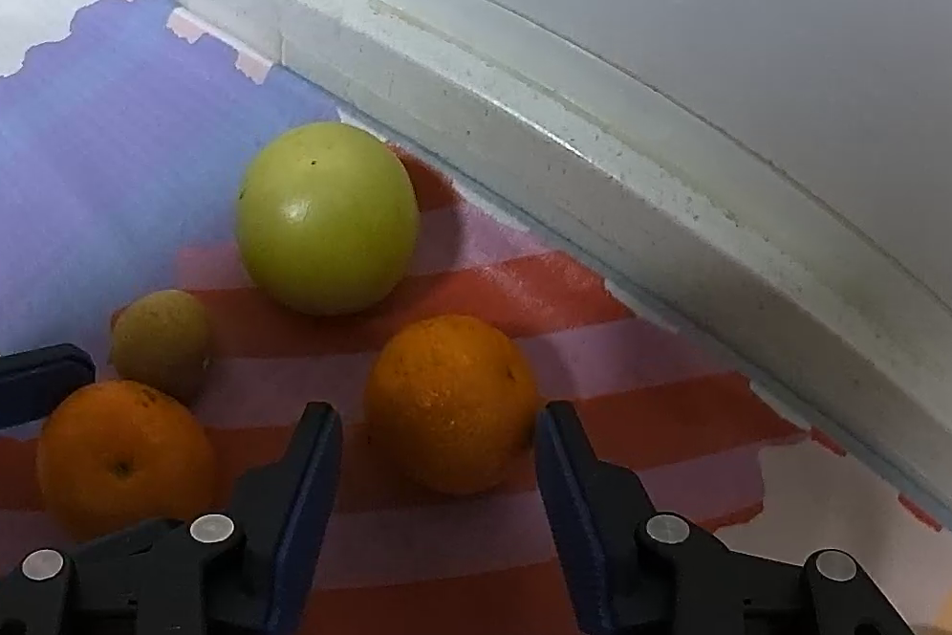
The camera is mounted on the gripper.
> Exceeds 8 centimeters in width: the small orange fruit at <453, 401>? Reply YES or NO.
NO
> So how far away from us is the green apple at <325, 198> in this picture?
13.1 centimeters
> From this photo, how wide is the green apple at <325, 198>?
4.6 centimeters
